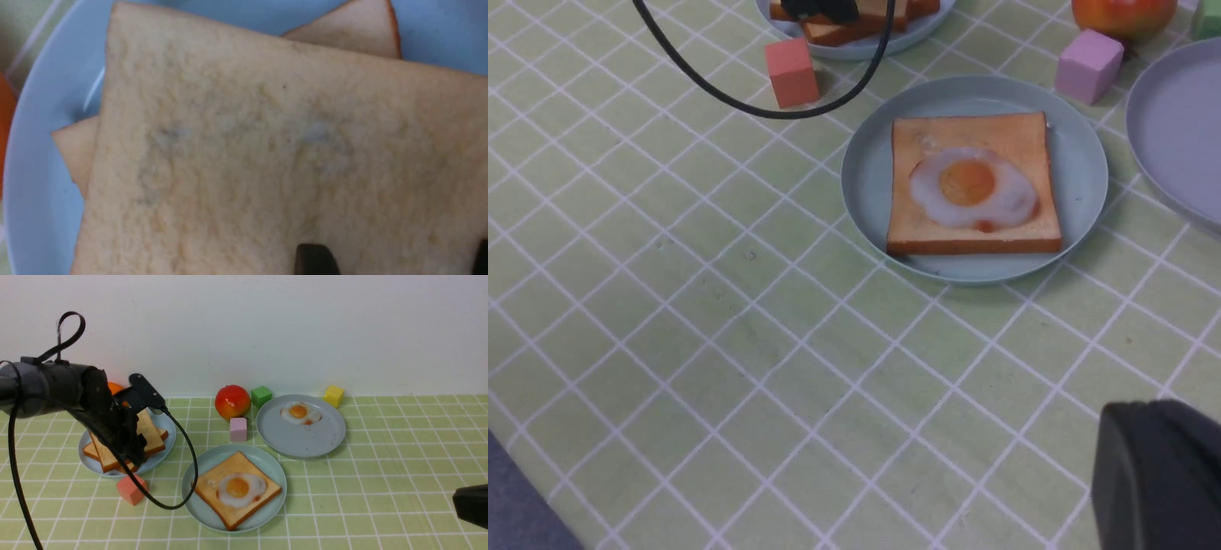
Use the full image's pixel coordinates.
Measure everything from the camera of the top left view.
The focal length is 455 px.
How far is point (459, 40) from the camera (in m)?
0.130
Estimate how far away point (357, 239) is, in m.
0.112
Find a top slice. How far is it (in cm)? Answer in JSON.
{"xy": [255, 156], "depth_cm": 11.7}
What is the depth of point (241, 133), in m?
0.118
